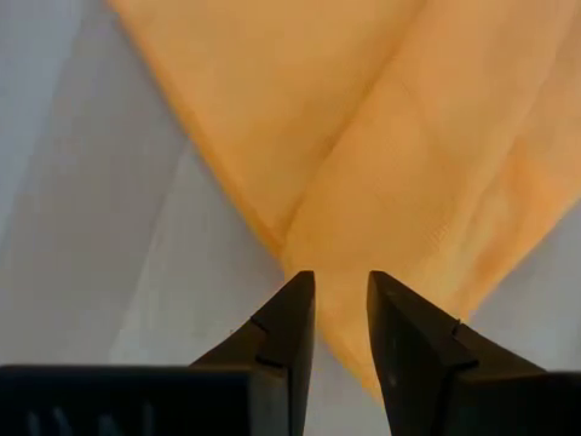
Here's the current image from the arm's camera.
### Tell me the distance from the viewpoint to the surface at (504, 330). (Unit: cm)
approximately 20.4 centimeters

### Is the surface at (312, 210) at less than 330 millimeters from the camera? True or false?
true

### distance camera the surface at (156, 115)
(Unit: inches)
approximately 5.9 inches

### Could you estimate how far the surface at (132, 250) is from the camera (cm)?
approximately 15.2 centimeters

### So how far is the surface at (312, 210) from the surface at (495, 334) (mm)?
approximately 128 millimeters

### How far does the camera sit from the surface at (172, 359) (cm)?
approximately 16.0 centimeters

